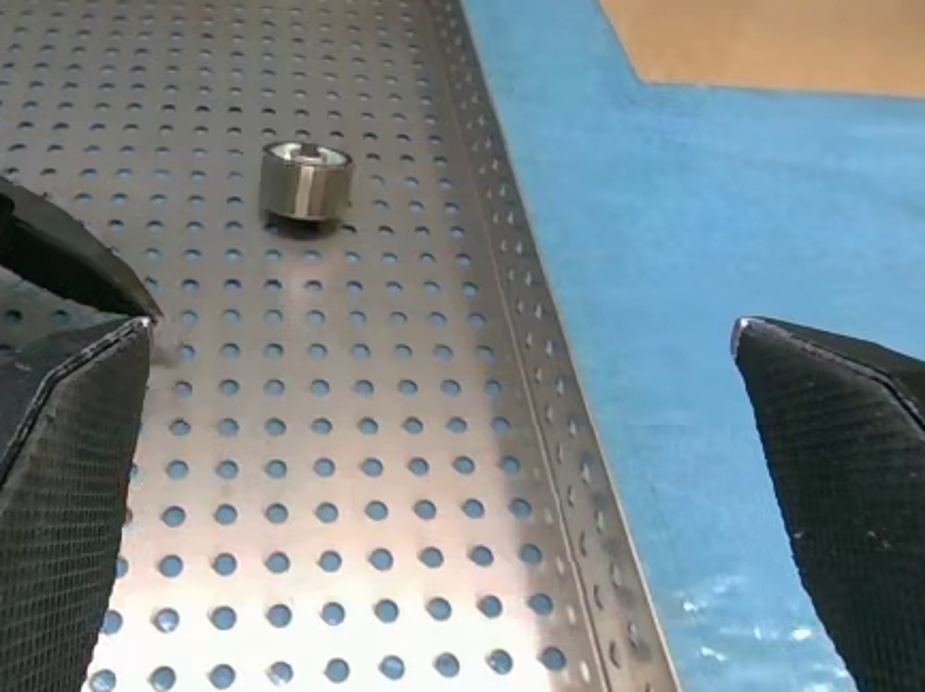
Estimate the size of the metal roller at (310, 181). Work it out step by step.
True size ≈ 3.4 cm
Edges: (261, 181), (349, 181)
Size in the image = 349 − 261 = 88 px
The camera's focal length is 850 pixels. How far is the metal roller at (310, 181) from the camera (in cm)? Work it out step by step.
Distance = focal length × true size ÷ size in the image = 850 × 3.4 ÷ 88 = 32.8 cm
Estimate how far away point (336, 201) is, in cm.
32.5
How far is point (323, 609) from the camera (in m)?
0.232
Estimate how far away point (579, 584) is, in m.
0.241
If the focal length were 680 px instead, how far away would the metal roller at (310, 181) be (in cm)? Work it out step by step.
Distance = focal length × true size ÷ size in the image = 680 × 3.4 ÷ 88 = 26.3 cm
